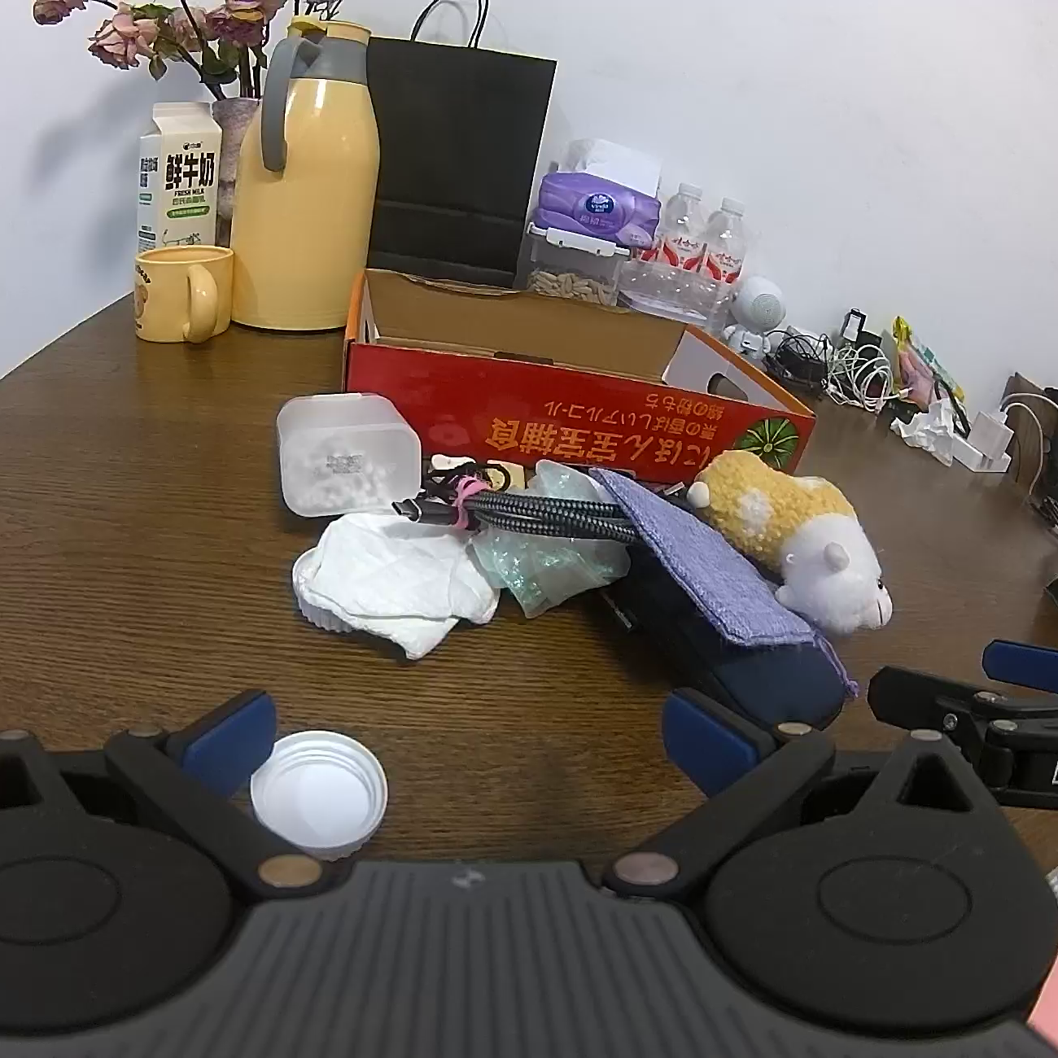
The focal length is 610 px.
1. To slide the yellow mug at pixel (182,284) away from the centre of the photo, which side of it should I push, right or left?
right
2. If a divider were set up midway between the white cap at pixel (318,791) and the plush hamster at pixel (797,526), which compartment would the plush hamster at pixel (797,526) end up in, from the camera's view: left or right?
right
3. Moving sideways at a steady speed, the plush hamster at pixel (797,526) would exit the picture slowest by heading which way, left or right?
left
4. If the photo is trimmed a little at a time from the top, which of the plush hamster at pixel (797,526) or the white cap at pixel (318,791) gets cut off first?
the plush hamster
